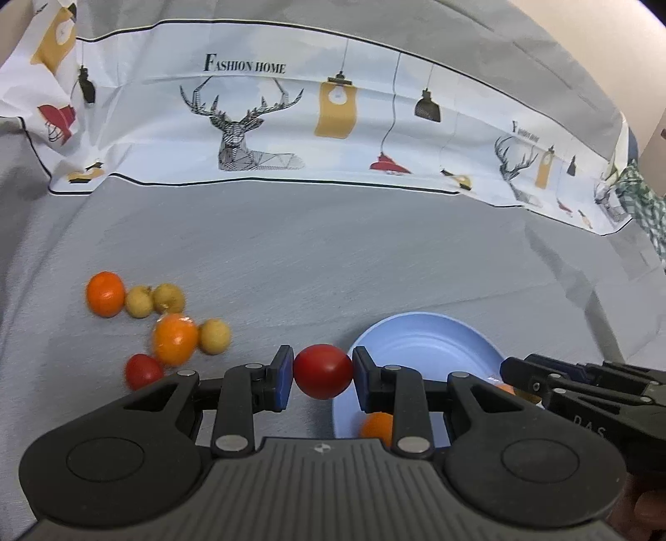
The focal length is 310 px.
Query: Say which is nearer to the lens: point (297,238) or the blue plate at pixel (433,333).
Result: The blue plate at pixel (433,333)
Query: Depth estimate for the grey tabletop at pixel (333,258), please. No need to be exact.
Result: Approximately 13 inches
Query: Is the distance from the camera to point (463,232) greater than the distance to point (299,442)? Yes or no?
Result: Yes
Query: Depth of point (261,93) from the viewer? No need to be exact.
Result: Approximately 16 inches
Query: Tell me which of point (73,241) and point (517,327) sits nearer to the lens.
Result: Point (73,241)
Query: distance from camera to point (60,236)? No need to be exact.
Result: Approximately 9 inches
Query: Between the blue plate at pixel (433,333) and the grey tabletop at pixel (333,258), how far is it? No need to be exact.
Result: Approximately 5 inches
